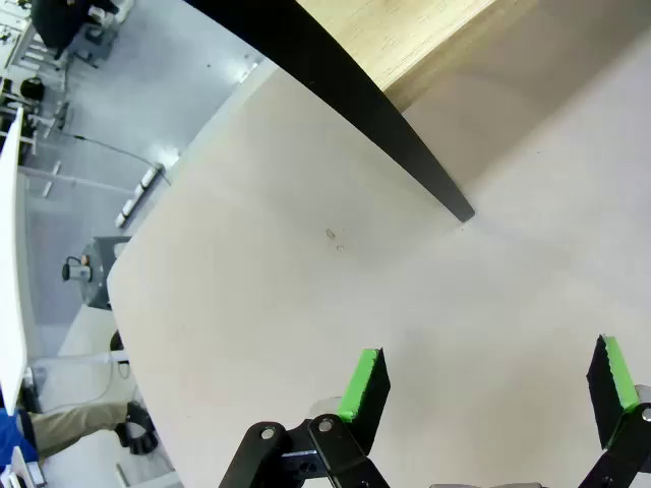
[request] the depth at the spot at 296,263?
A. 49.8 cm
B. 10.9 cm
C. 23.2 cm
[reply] C. 23.2 cm
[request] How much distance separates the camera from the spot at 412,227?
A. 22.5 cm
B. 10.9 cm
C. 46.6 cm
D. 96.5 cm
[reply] A. 22.5 cm
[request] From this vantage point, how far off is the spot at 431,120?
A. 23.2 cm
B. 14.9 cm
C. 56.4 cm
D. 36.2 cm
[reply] A. 23.2 cm
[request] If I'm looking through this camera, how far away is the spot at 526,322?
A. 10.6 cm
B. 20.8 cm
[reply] B. 20.8 cm
